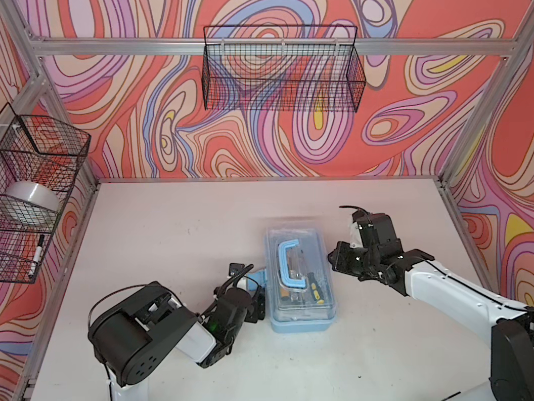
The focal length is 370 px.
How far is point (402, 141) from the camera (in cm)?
118.5
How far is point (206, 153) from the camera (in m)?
1.202
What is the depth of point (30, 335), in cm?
93.8
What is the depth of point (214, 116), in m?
1.107
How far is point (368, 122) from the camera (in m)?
1.132
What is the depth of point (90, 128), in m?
1.119
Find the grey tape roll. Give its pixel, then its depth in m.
(33, 202), 0.726 m
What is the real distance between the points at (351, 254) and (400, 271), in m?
0.171
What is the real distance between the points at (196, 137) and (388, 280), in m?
0.746
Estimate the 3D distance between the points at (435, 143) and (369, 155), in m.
0.208
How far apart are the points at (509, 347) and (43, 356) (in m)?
0.926
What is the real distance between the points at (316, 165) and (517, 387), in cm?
88.6
